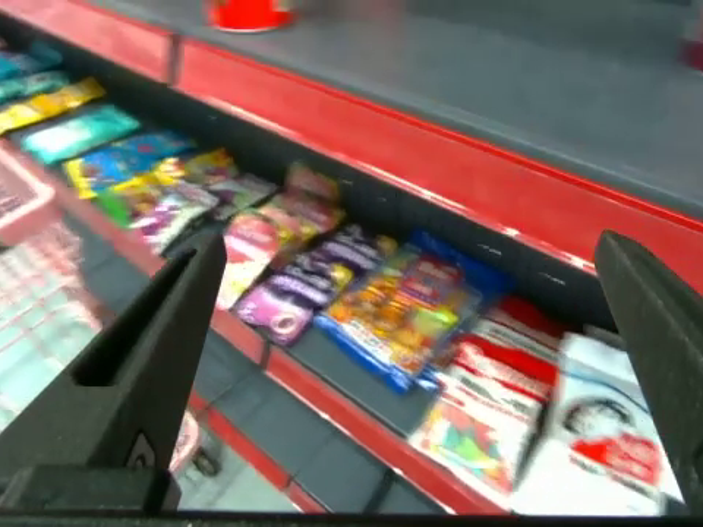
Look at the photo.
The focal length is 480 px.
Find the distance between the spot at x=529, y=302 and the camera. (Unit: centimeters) About 70.0 cm.
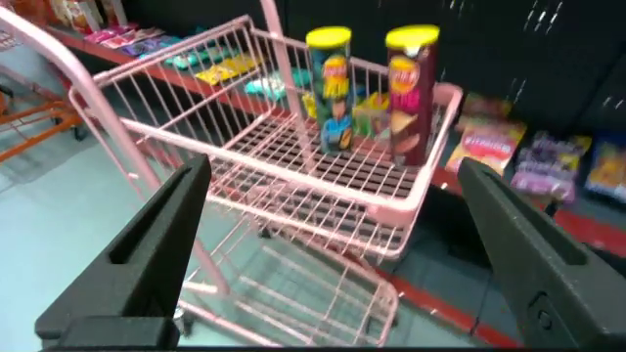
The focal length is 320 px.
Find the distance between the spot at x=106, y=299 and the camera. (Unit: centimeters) About 6.8 cm.
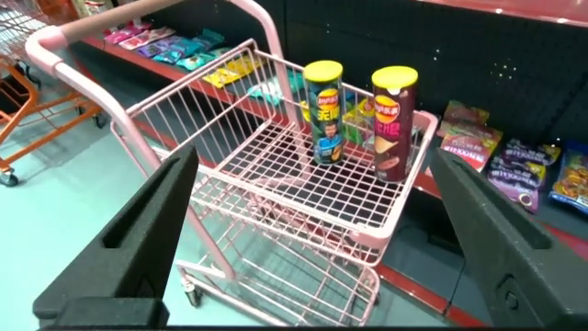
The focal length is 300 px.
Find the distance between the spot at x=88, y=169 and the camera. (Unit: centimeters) About 161.7 cm.
